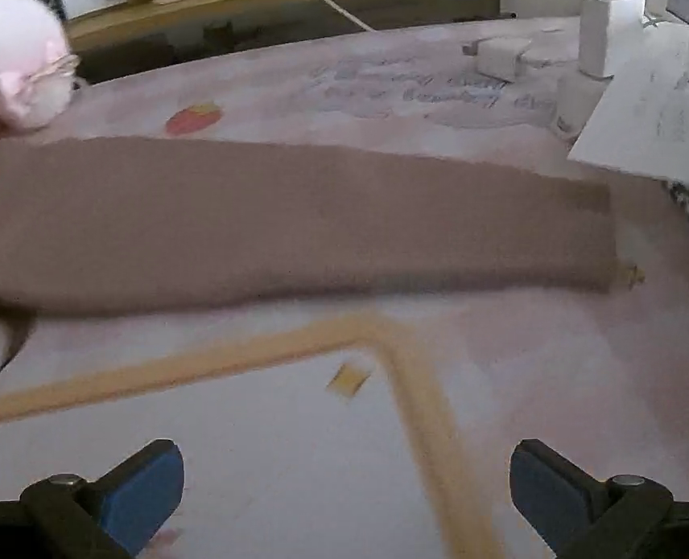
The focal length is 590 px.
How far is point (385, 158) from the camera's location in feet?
0.965

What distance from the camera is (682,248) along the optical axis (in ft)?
0.779

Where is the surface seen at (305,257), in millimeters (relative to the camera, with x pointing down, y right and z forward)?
(-9, -16, 244)

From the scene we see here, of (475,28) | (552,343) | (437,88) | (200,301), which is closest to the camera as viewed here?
(552,343)

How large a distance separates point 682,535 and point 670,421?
0.395ft

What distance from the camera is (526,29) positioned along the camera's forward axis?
16.72 inches

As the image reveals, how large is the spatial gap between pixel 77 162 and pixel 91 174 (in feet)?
0.070

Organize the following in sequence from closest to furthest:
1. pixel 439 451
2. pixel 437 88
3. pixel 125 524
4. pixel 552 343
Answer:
pixel 125 524 → pixel 439 451 → pixel 552 343 → pixel 437 88

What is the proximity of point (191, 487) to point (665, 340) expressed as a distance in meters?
0.176

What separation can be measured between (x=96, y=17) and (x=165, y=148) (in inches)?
8.93

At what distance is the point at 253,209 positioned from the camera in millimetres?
276

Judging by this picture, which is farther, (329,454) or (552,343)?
(552,343)

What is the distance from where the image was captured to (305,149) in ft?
1.006

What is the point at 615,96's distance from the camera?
0.251 m

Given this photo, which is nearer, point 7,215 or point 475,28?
point 7,215

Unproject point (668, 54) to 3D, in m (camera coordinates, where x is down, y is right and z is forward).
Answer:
(-0.112, 0.158, 0.249)

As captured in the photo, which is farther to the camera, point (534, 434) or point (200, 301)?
point (200, 301)

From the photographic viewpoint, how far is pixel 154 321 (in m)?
0.233

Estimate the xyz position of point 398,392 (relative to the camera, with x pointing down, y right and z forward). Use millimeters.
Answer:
(38, 18, 199)

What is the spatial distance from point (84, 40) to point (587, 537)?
0.490 metres

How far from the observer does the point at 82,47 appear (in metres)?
0.430

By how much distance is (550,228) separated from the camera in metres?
0.245
